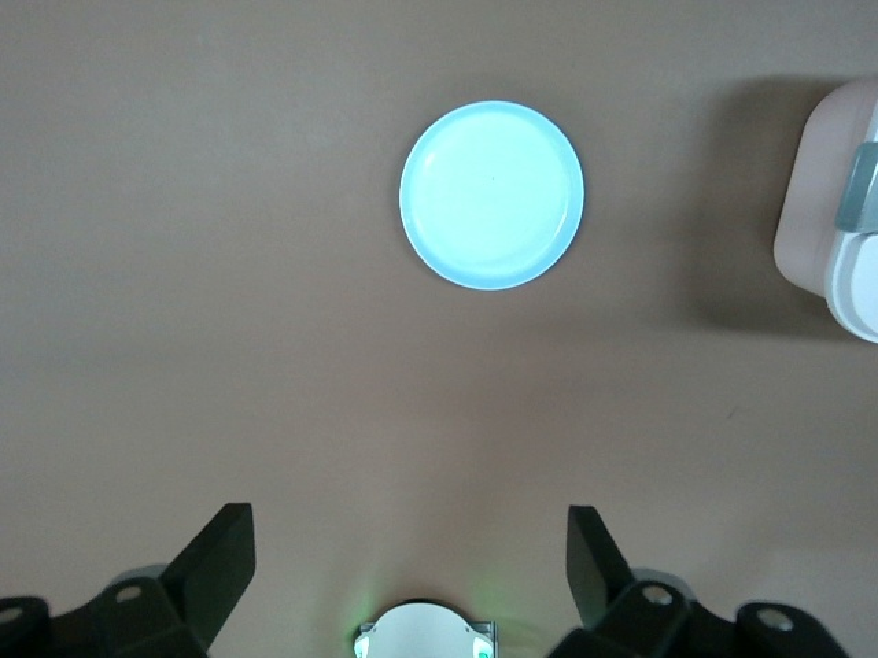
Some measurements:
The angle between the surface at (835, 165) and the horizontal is 82°.
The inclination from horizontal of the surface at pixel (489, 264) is 8°.
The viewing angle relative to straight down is 17°.
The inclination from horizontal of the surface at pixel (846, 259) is 44°.
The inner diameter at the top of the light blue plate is 172 mm.
